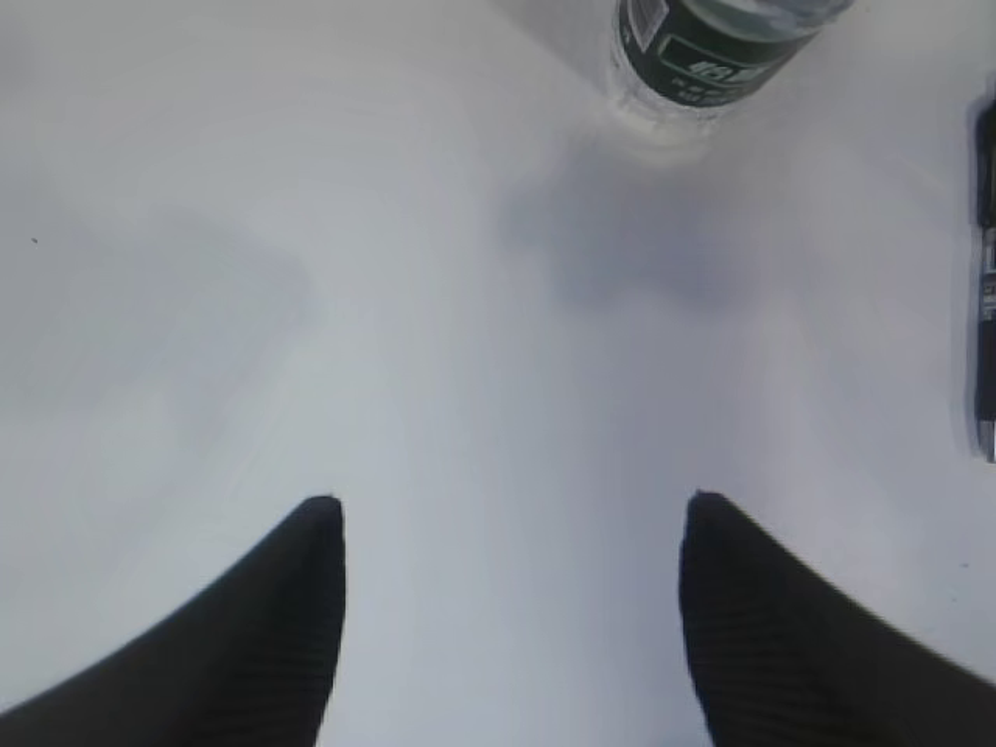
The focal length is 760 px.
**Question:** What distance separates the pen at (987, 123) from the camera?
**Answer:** That's 28.1 centimeters.

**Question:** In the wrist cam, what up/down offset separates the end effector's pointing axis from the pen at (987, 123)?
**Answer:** 4.8 centimeters up relative to the gripper axis.

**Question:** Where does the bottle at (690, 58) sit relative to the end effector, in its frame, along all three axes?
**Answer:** Travel 5.2 centimeters right, 7.1 centimeters up and 13.3 centimeters forward.

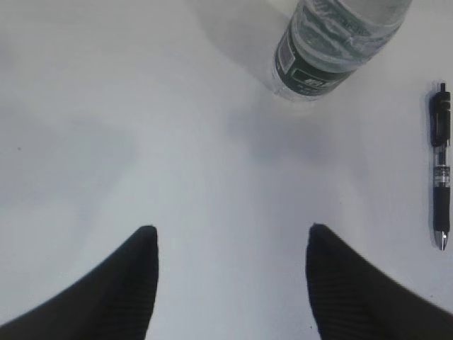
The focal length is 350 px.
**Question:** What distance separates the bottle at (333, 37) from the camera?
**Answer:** That's 19.1 centimeters.

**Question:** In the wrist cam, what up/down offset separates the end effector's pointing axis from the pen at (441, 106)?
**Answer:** 0.7 centimeters up relative to the gripper axis.

